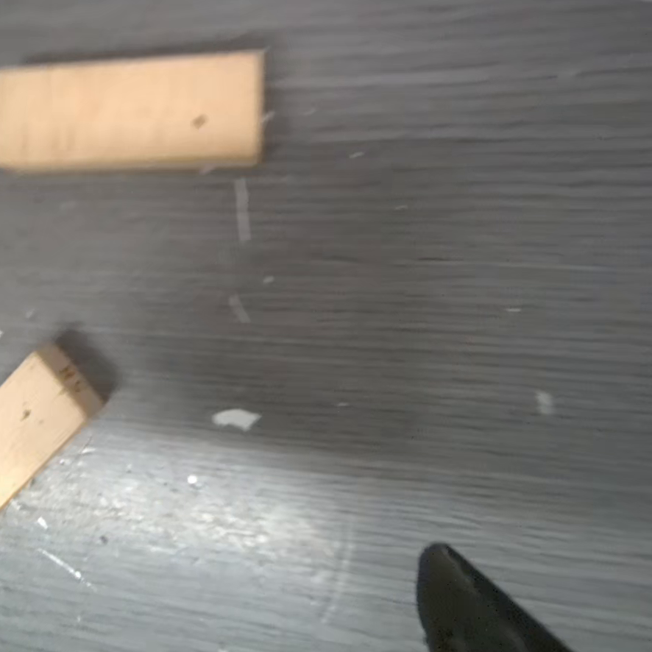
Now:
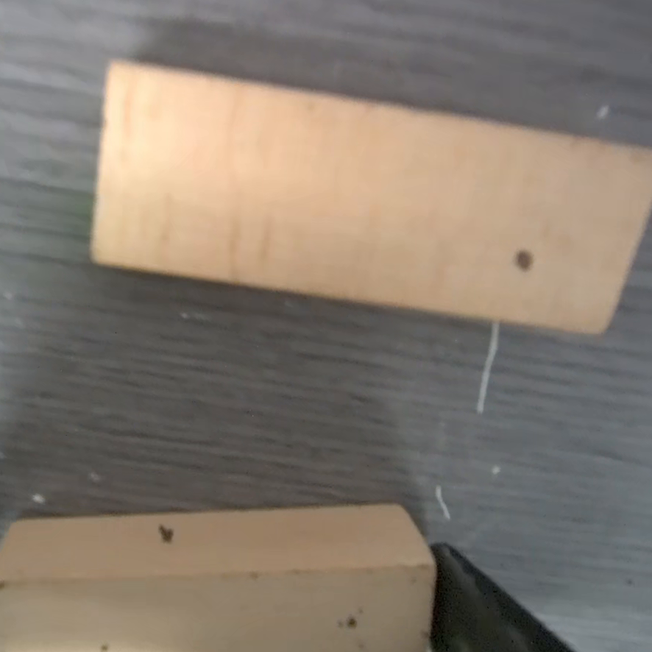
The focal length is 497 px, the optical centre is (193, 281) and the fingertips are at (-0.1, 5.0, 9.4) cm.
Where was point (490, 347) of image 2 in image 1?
[238, 196]
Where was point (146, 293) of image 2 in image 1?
[43, 196]
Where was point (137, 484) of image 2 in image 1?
[52, 317]
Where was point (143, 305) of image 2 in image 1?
[42, 203]
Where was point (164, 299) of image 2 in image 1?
[52, 198]
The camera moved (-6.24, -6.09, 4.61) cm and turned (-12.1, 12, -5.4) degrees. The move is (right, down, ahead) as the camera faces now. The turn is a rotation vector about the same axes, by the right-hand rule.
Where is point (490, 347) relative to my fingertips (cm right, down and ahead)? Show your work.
Same point in image 1: (238, 196)
Lens distortion: small
With the camera's turn undone = (238, 196) rotated by (12.1, -12, 5.4) degrees = (146, 82)
Disparity in x = 146 − 490 = -344 px
Pixels from centre = 146 − 193 = -47 px
Depth = (focal length × move right − pixels from centre × move ahead) ÷ disparity = (497 × (-6.24) − (-47) × 4.61) ÷ (-344) = (-3101.28 − (-216.67)) ÷ (-344) = -2884.61 ÷ (-344) = 8.4 cm
Right of the camera = (x − centre x) × depth ÷ focal length = (490 − 193) × 8.4 ÷ 497 = 5.0 cm
Down from the camera = (y − centre y) × depth ÷ focal length = (347 − 281) × 8.4 ÷ 497 = 1.1 cm
Offset = (right, down, depth) − fingertips = (5.0, 1.1, 8.4) − (-0.1, 5.0, 9.4) = (5.1, -3.9, -1.0) cm
Between the fingers? no
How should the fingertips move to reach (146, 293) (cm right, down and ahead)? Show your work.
Same point in image 1: (43, 196)
Lens distortion: small
With the camera's turn undone = (43, 196) rotated by (12.1, -12, 5.4) degrees = (-80, 46)
Disparity in y = 46 − 293 = -247 px
Pixels from centre = 46 − 281 = -235 px
Depth = (focal length × move down − pixels from centre × move ahead) ÷ disparity = (497 × (-6.09) − (-235) × 4.61) ÷ (-247) = (-3026.73 − (-1083.35)) ÷ (-247) = -1943.38 ÷ (-247) = 7.9 cm
Right of the camera = (x − centre x) × depth ÷ focal length = (146 − 193) × 7.9 ÷ 497 = -0.7 cm
Down from the camera = (y − centre y) × depth ÷ focal length = (293 − 281) × 7.9 ÷ 497 = 0.2 cm
Offset = (right, down, depth) − fingertips = (-0.7, 0.2, 7.9) − (-0.1, 5.0, 9.4) = (-0.6, -4.8, -1.5) cm
Between the fingers? no
